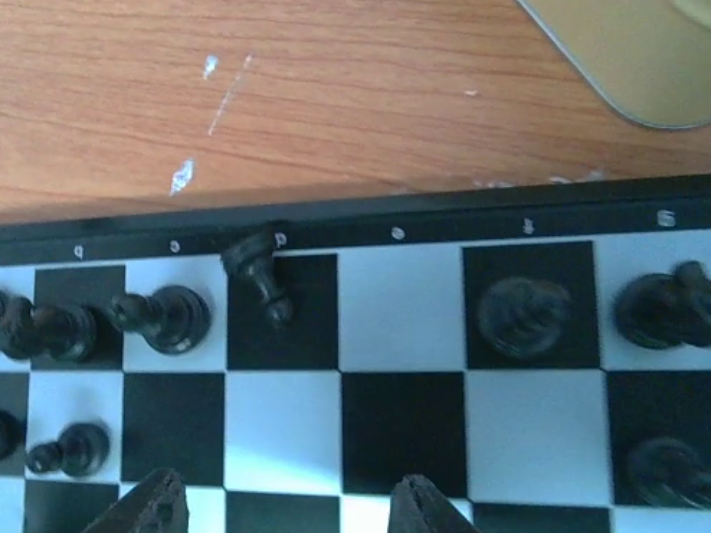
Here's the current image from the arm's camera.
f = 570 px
The black pawn near [524, 313]: how wide in centimetres?
=> 1.9 cm, roughly.
Now find how far the black pawn near [524, 313] is from the board near [291, 428]. (Unit: centimetres)
=> Close to 6.5 cm.
